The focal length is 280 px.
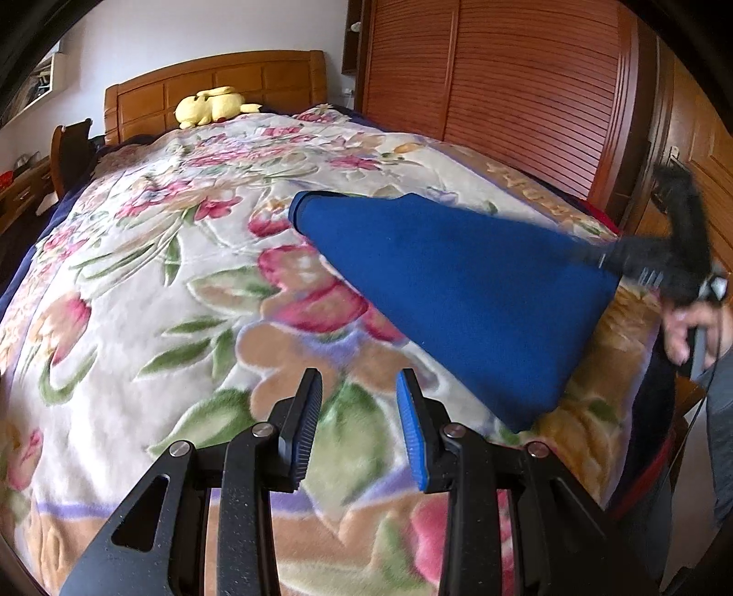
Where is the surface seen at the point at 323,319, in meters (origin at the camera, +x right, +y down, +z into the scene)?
(-0.033, 0.011, 0.264)

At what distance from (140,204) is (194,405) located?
0.556m

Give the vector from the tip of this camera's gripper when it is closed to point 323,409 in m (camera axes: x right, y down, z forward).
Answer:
(-0.025, 0.038, 0.063)

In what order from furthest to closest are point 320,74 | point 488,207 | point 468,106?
1. point 320,74
2. point 468,106
3. point 488,207

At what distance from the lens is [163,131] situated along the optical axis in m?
1.070

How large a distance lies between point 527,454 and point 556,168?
3.032ft

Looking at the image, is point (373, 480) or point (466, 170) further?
point (466, 170)

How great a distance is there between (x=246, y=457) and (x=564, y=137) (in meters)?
0.974

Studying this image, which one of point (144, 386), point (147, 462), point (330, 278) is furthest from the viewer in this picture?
point (330, 278)

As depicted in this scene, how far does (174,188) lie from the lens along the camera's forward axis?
0.531 metres

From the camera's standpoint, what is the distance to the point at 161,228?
0.389m

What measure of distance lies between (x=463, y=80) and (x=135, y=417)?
124.6cm

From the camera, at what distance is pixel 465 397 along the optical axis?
8.00 inches

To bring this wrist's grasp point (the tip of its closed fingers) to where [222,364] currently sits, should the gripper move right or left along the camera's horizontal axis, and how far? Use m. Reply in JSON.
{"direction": "left", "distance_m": 0.115}

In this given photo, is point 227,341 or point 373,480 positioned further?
point 227,341

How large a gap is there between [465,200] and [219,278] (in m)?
0.494

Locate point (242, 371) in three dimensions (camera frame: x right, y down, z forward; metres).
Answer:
(-0.096, 0.052, 0.213)

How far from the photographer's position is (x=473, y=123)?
2.693 feet

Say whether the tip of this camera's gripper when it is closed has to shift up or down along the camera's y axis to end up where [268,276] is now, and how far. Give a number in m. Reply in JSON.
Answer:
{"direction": "up", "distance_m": 0.071}

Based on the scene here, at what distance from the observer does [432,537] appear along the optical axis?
4.76 inches

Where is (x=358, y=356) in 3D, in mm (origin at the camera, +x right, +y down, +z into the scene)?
(-1, 41, 233)

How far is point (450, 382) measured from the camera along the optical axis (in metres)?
0.215

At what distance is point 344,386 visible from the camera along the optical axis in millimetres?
210

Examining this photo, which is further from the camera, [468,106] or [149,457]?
[468,106]

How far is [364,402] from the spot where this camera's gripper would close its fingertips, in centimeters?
7.8

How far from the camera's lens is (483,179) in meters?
0.574

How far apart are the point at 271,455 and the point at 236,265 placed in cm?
29.5
